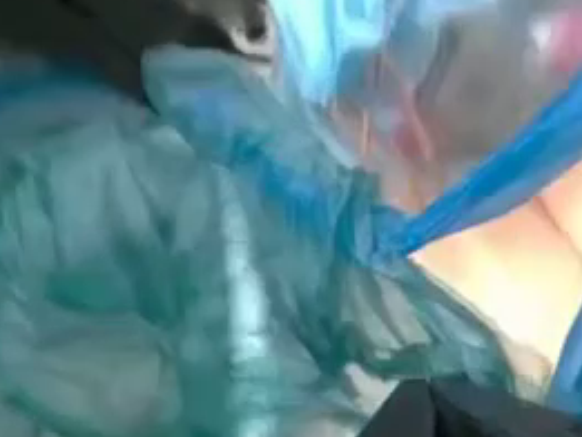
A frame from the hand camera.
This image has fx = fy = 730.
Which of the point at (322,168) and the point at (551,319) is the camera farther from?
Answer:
The point at (551,319).
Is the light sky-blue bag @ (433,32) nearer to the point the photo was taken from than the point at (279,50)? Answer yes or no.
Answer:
Yes.
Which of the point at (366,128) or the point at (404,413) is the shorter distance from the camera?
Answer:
The point at (404,413).
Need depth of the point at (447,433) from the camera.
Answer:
3.4 inches.
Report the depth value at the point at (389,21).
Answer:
18.8 inches.
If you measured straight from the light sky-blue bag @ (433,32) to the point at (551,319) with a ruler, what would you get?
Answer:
7.8 inches.
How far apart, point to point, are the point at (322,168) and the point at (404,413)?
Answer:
3.3 inches.
